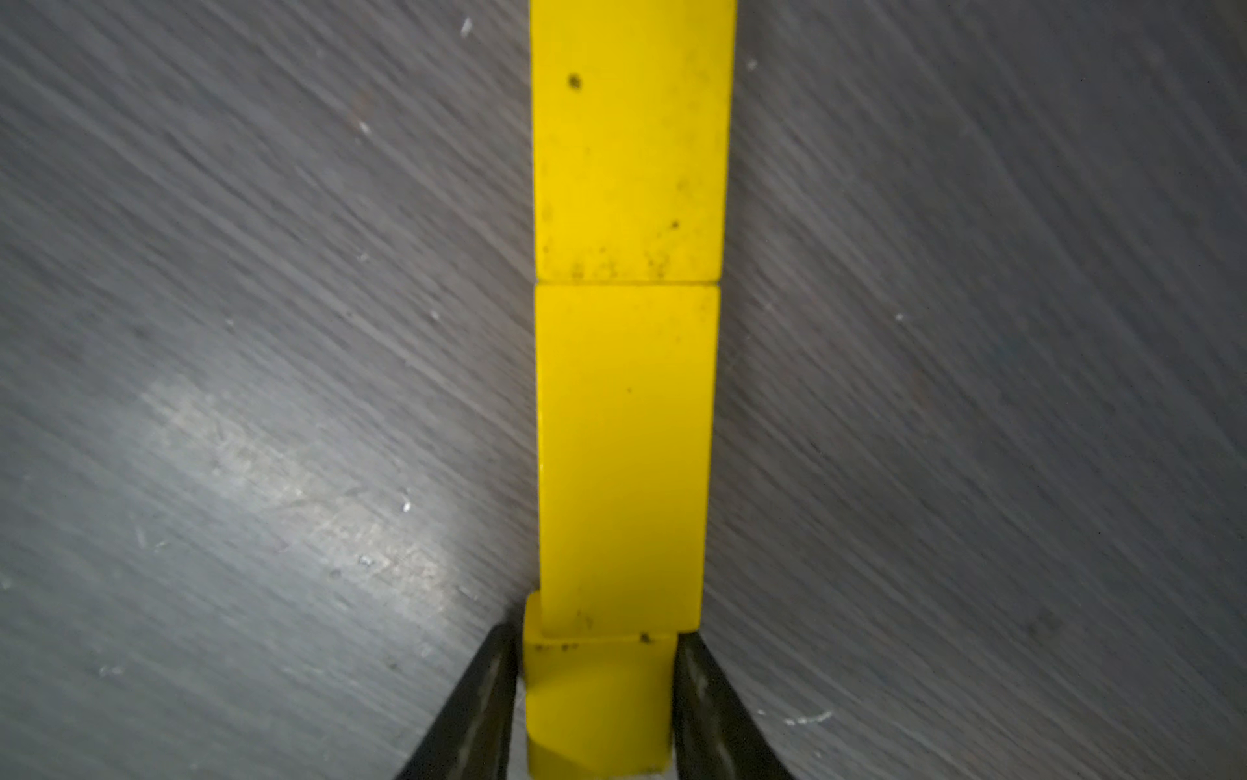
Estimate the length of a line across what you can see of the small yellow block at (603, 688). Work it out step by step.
True size ≈ 2.7 cm
Endpoints: (526, 684), (671, 692)
Apparent size = √((671 - 526)² + (692 - 684)²) = 145 px
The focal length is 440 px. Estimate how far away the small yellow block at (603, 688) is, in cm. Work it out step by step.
Distance = focal length · true size / apparent size = 440 · 2.7 / 145 = 8.2 cm
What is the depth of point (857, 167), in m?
0.08
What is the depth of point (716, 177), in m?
0.07
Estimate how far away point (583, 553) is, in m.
0.08
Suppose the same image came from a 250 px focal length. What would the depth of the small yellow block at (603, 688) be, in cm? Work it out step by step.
Distance = focal length · true size / apparent size = 250 · 2.7 / 145 = 4.7 cm
